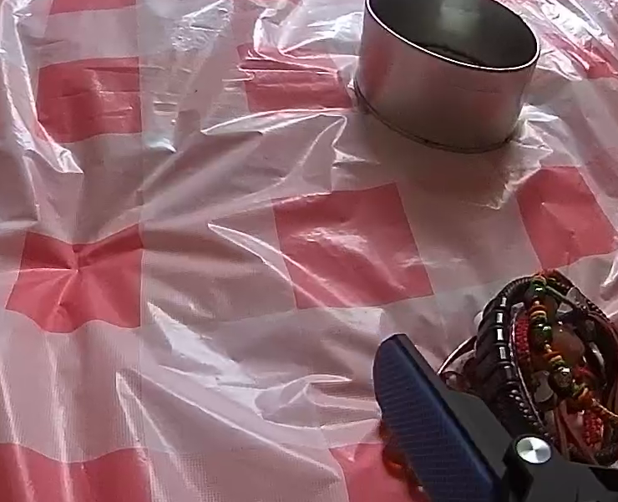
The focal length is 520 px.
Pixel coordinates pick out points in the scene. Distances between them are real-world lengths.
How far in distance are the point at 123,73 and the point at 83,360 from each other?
6.37 inches

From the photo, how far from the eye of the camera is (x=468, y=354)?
181mm

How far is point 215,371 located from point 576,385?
12.1 centimetres

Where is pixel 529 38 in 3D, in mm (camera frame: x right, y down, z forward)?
(128, -108, 248)

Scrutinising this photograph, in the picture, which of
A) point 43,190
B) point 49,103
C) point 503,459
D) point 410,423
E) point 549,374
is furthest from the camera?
point 49,103

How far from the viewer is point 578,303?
175 mm

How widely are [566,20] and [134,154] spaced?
13.65 inches

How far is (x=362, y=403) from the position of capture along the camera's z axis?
0.558 feet

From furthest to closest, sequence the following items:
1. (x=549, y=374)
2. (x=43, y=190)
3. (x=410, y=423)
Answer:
1. (x=43, y=190)
2. (x=549, y=374)
3. (x=410, y=423)

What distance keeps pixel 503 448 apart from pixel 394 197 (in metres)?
0.155

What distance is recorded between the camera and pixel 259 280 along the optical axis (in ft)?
0.638

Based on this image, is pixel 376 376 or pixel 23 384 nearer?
pixel 376 376

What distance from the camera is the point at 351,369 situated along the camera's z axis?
0.582ft

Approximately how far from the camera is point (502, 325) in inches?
6.22

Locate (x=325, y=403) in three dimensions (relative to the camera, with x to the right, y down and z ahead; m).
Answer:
(0.007, 0.051, 0.168)

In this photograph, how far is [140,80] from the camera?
0.812 feet

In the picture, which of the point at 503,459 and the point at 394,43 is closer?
the point at 503,459

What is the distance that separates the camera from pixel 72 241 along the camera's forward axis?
0.203m

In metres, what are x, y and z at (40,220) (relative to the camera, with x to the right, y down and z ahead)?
(-0.114, -0.012, 0.198)

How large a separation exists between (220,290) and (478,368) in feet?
0.321

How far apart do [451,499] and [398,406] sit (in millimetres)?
28

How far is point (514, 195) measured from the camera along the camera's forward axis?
0.771ft

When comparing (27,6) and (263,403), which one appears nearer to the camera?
(263,403)
